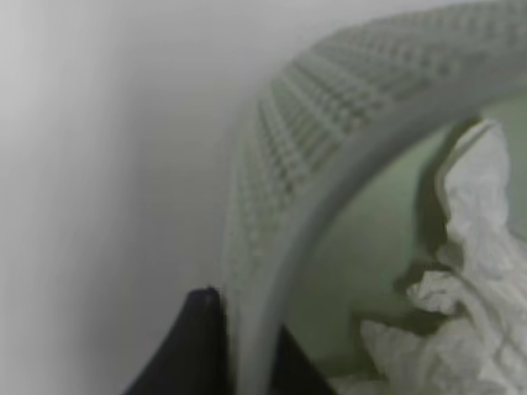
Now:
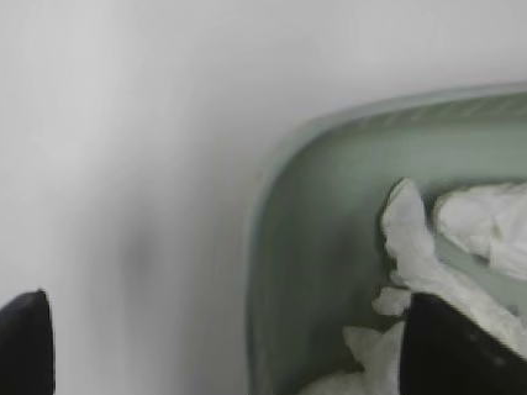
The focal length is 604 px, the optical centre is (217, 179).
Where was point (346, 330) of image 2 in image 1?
moved
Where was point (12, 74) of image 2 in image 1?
out of view
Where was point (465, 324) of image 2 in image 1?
on the gripper
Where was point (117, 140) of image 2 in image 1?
out of view
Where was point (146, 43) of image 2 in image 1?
out of view
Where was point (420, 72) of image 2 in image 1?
out of view
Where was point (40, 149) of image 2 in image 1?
out of view
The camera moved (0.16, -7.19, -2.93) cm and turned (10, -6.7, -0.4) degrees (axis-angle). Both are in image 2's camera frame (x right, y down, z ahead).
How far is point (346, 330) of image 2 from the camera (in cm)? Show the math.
Same point in image 1: it moved, so can't triangulate
Estimated depth ~ 24.3 cm
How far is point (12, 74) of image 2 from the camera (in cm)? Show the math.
Same point in image 1: out of view, so can't triangulate
Estimated depth ~ 23.8 cm
